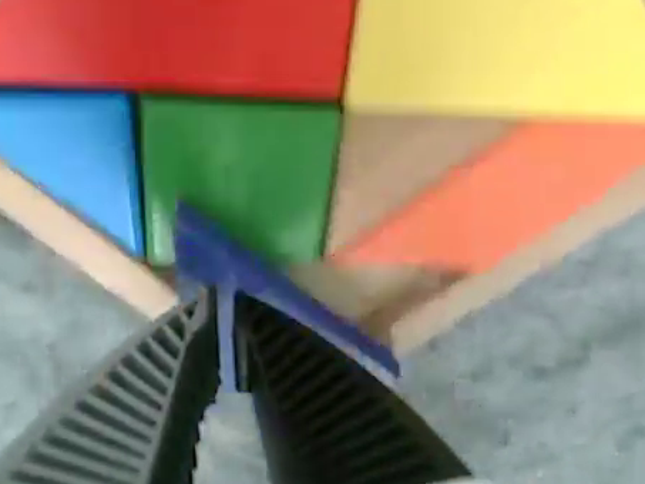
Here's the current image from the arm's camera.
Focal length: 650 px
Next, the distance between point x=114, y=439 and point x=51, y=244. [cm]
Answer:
5.7 cm
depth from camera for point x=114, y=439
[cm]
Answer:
8.6 cm
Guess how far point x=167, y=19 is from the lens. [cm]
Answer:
10.3 cm
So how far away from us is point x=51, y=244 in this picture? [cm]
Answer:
12.9 cm
